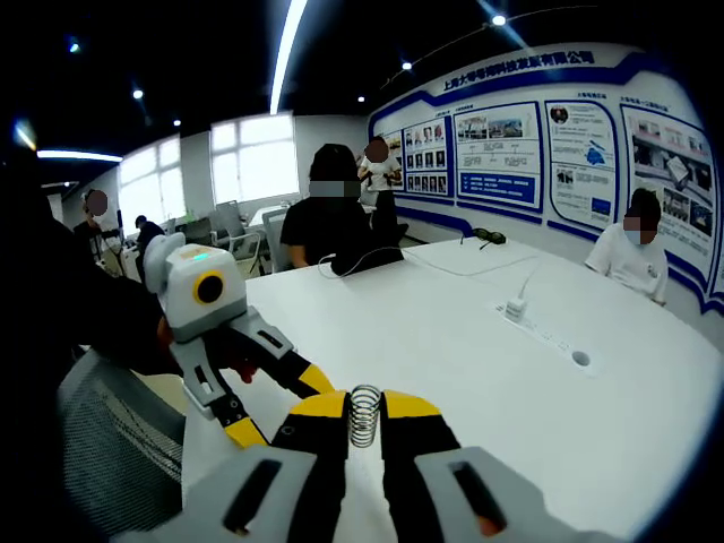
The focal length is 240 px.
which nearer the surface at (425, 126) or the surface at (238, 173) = The surface at (425, 126).
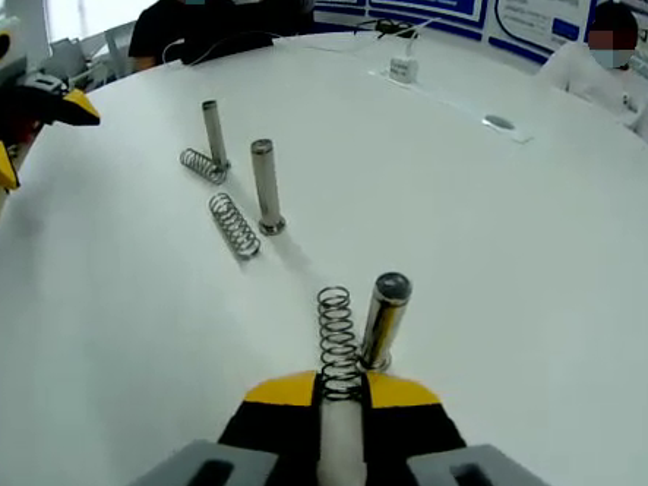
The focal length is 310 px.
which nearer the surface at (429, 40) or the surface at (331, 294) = The surface at (331, 294).
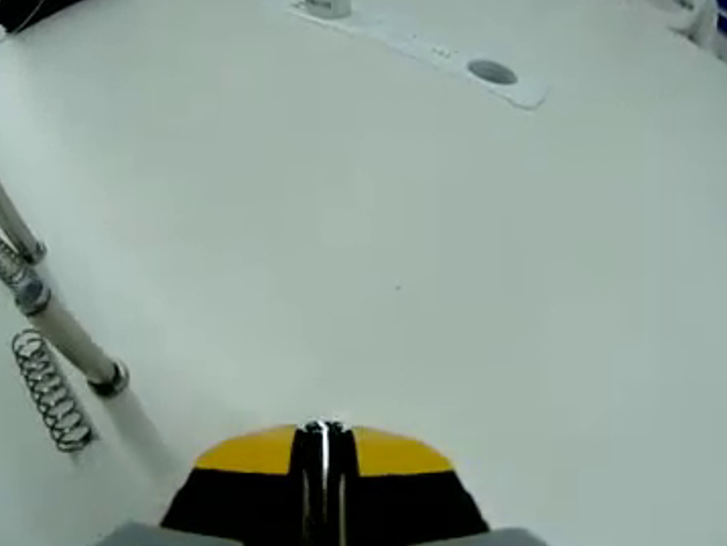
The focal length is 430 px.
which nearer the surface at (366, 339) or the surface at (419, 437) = The surface at (419, 437).
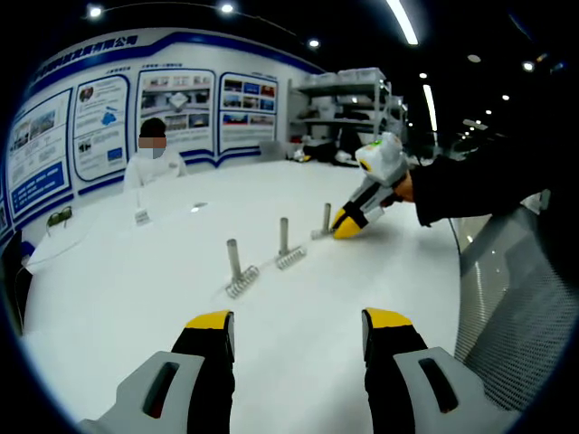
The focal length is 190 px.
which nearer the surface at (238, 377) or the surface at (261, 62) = The surface at (238, 377).
